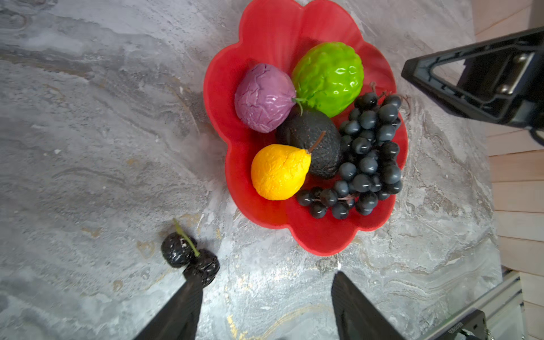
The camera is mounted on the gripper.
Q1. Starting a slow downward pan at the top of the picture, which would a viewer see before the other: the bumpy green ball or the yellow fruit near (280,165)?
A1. The bumpy green ball.

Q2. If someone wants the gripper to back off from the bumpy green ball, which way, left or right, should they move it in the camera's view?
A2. Left.

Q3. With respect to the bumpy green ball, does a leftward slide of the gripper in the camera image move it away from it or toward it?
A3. Away from it.

